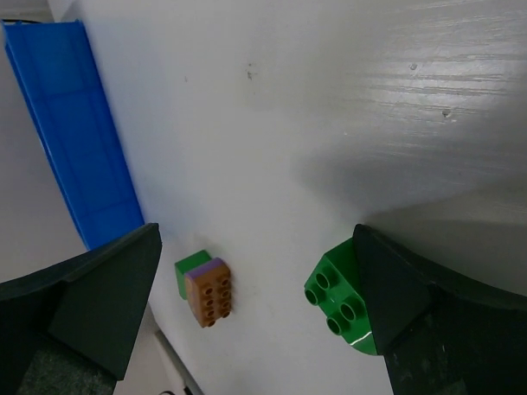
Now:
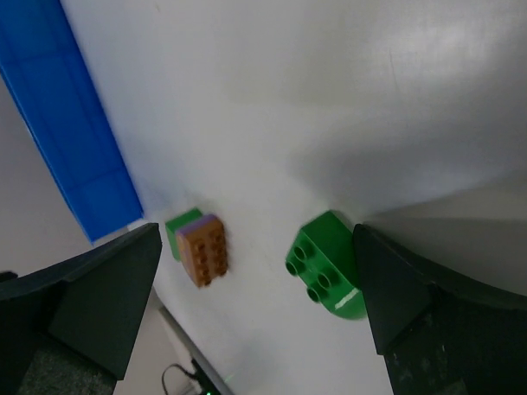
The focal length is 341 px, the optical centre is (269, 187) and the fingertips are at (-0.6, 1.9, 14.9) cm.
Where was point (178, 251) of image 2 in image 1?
[186, 291]
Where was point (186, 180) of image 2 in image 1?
[197, 224]
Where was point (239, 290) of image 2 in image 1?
[241, 332]
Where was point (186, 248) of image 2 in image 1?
[194, 290]
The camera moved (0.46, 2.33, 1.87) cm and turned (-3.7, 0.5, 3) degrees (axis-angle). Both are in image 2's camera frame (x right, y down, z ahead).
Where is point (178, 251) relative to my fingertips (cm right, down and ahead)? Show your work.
Match in image 1: (186, 291)
Lens distortion: small
Without the rotation = (186, 291) rotated by (3.7, -0.5, -3) degrees = (189, 272)
Disparity in y = 272 - 251 = 21 px
Pixels from centre = 272 - 187 = 85 px
Depth = (focal length * move down - pixels from centre * move ahead) / disparity = (341 * 2.33 - 85 * 1.87) / 21 = (794.53 - 158.95) / 21 = 635.58 / 21 = 30.3 cm
Right of the camera = (x - centre x) * depth / focal length = (178 - 269) * 30.3 / 341 = -8.1 cm
Down from the camera = (y - centre y) * depth / focal length = (251 - 187) * 30.3 / 341 = 5.7 cm
Offset = (right, down, depth) - fingertips = (-8.1, 5.7, 30.3) - (-0.6, 1.9, 14.9) = (-7.5, 3.8, 15.4) cm
Between the fingers? no
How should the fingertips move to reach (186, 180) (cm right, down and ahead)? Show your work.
Match in image 1: (197, 224)
Lens distortion: small
Without the rotation = (197, 224) rotated by (3.7, -0.5, -3) degrees = (196, 206)
Disparity in y = 206 - 180 = 26 px
Pixels from centre = 206 - 187 = 19 px
Depth = (focal length * move down - pixels from centre * move ahead) / disparity = (341 * 2.33 - 19 * 1.87) / 26 = (794.53 - 35.53) / 26 = 759 / 26 = 29.2 cm
Right of the camera = (x - centre x) * depth / focal length = (186 - 269) * 29.2 / 341 = -7.1 cm
Down from the camera = (y - centre y) * depth / focal length = (180 - 187) * 29.2 / 341 = -0.6 cm
Offset = (right, down, depth) - fingertips = (-7.1, -0.6, 29.2) - (-0.6, 1.9, 14.9) = (-6.5, -2.5, 14.3) cm
Between the fingers? no
